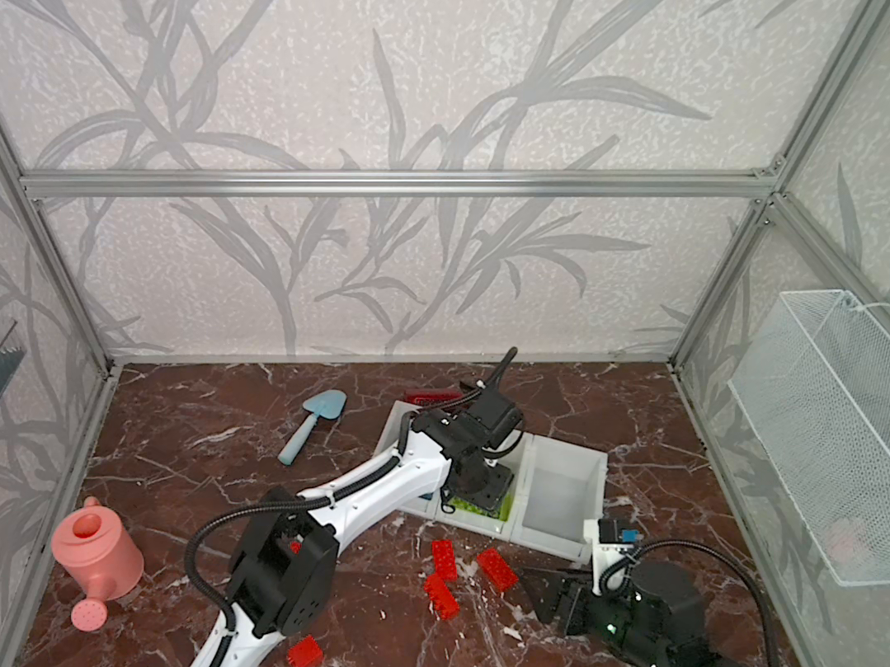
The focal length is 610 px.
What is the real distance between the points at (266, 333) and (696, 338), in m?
0.853
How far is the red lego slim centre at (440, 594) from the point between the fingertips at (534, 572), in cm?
15.0
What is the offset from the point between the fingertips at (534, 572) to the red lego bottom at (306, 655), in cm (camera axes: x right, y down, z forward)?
-31.0, 12.0, 2.2
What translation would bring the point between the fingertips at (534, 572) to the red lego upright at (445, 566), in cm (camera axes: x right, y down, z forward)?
-10.5, 2.0, 11.1
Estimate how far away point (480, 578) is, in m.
0.937
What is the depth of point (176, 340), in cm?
123.8
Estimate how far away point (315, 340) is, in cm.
123.9
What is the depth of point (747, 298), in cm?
107.3
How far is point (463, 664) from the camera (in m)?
0.852
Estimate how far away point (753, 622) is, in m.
0.897
